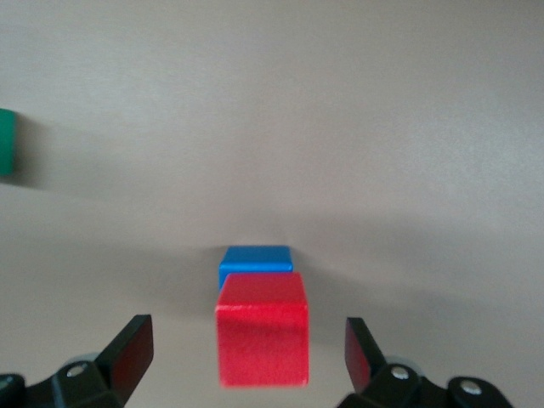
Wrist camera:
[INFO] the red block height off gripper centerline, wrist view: 1.3 cm down
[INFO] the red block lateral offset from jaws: 0.5 cm right
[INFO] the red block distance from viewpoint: 17.3 cm
